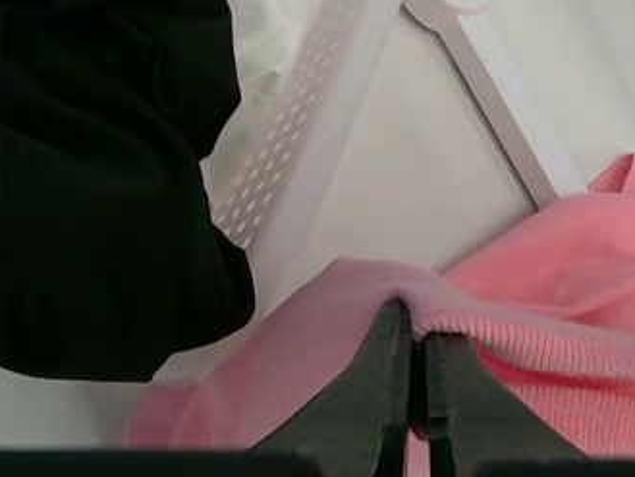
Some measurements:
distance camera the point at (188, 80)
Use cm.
It's 29 centimetres away.
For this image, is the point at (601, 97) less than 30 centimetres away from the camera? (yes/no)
no
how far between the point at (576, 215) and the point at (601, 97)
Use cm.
Approximately 13 centimetres.
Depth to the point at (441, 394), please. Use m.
It's about 0.09 metres away.
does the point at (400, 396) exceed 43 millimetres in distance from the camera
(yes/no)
yes
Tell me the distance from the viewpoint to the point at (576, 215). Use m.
Depth: 0.43 metres.
